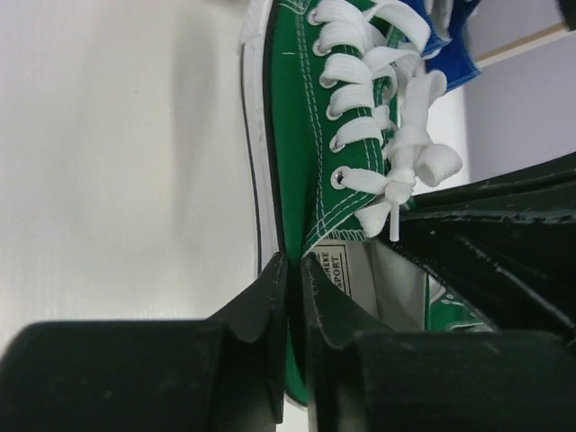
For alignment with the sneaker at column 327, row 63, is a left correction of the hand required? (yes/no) No.
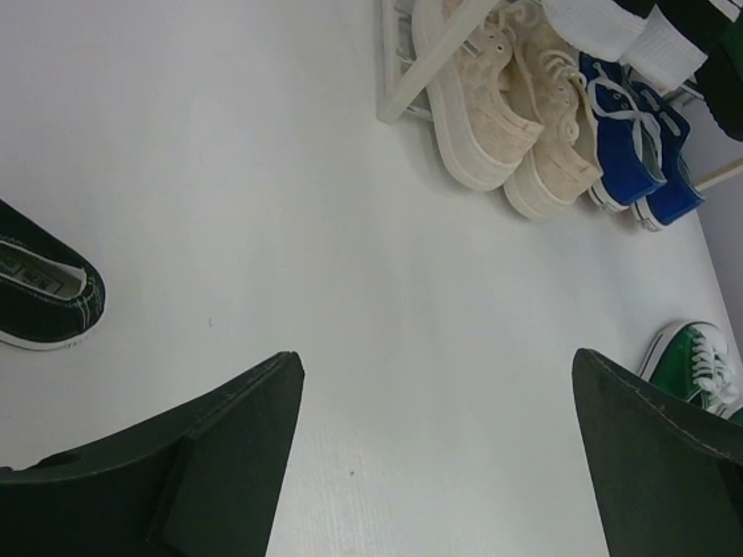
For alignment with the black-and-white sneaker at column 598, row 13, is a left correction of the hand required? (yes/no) No.
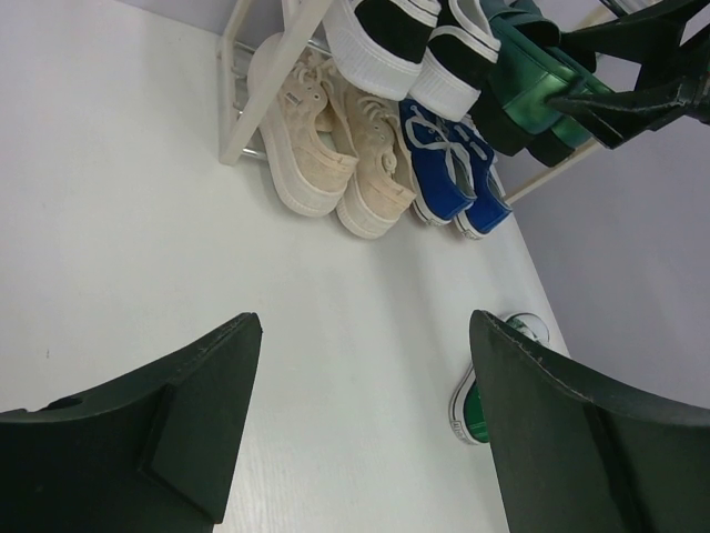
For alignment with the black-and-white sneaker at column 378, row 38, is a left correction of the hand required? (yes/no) No.
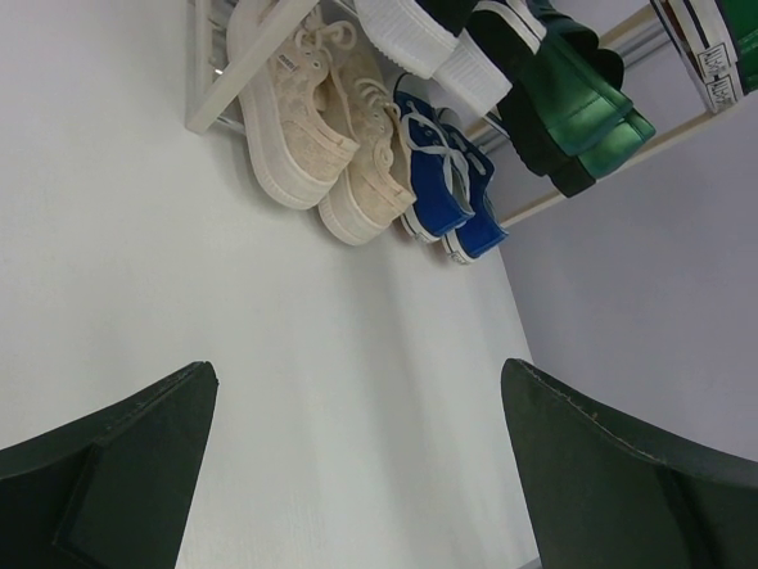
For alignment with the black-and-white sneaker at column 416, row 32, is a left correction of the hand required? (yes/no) No.
